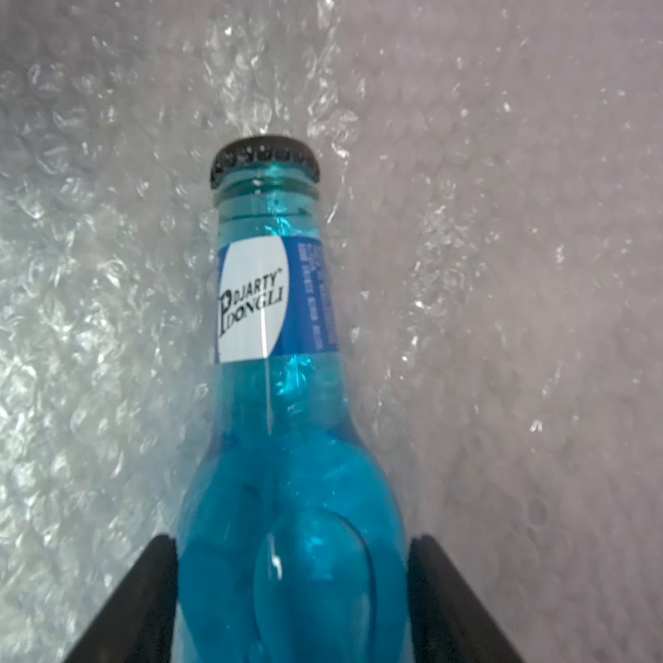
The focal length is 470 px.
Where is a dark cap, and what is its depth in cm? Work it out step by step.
Pixel: (254, 150)
Endpoints: (212, 163), (315, 157)
Size in pixels = sqrt((315 - 212)^2 + (163 - 157)^2) = 103 px
Real size ≈ 2.6 cm
Distance = focal length * real size / size in pixels = 470 * 2.6 / 103 = 11.9 cm
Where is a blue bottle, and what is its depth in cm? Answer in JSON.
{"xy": [291, 535], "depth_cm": 8.6}
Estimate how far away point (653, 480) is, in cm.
16.9
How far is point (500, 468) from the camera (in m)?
0.158
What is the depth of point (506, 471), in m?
0.159
